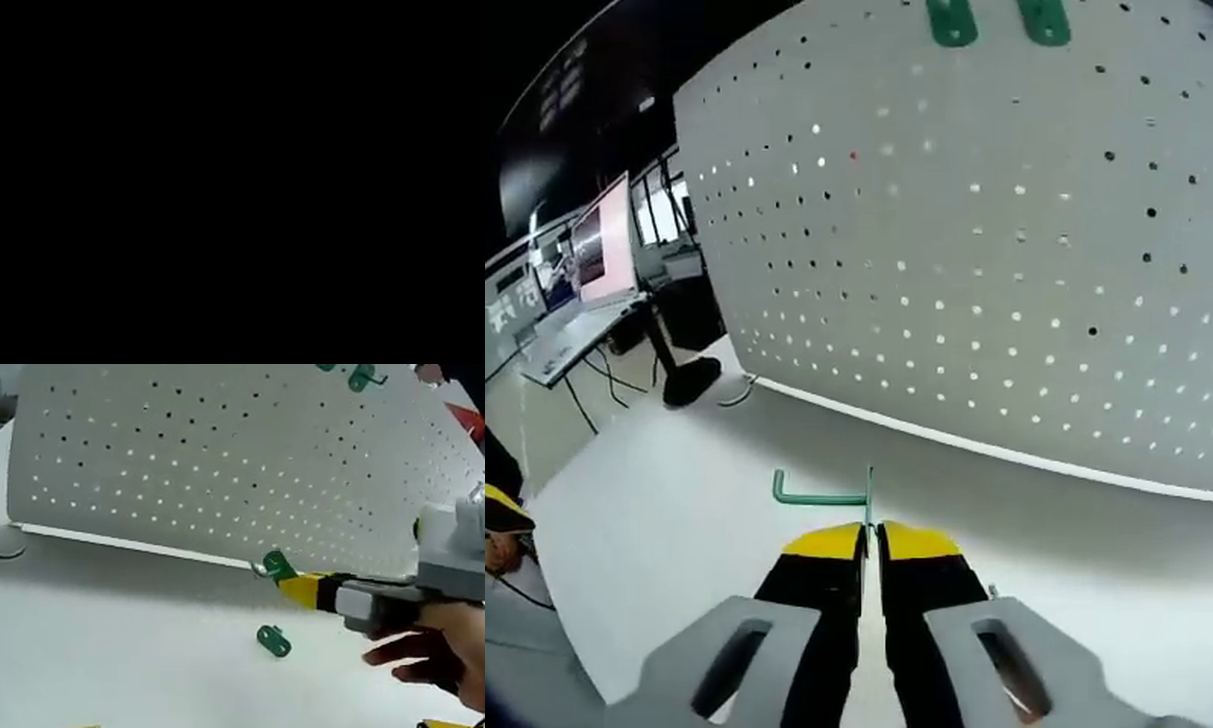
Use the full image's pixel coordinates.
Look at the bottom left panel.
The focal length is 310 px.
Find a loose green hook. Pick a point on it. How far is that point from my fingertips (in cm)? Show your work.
Where the fingertips would meet: pixel (253, 703), depth ≈ 12.4 cm
Loose green hook: pixel (275, 640), depth ≈ 35.4 cm
Ahead = object depth − fingertip depth = 35.4 − 12.4 = 23.0 cm
Right of the fingertips ≈ 2.1 cm
Down from the fingertips ≈ 1.5 cm
Distance = √(ahead² + right² + down²) = √(23.0² + 2.1² + 1.5²) = 23.1 cm
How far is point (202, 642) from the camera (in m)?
0.33
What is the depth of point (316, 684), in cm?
35.6
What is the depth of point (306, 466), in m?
0.37
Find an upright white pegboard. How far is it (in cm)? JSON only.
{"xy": [213, 399], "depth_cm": 27.7}
